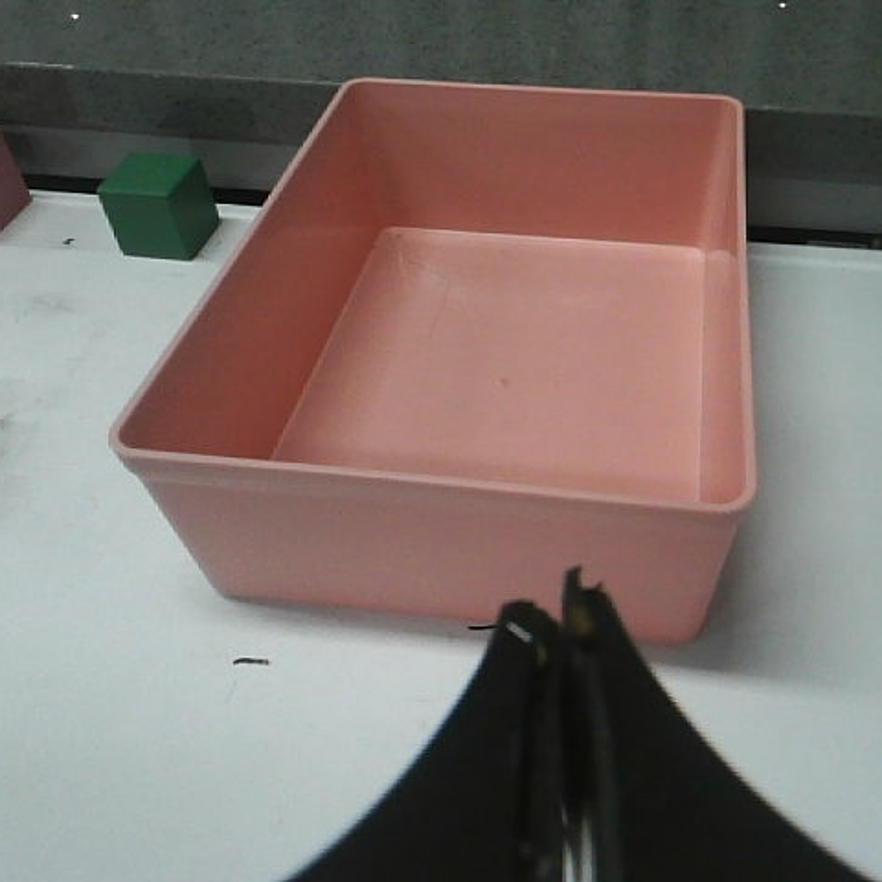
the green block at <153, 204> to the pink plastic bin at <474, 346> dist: 22.5 cm.
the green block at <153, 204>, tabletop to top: 5.0 cm.
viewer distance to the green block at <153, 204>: 56.6 cm.
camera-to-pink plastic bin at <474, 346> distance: 52.6 cm.
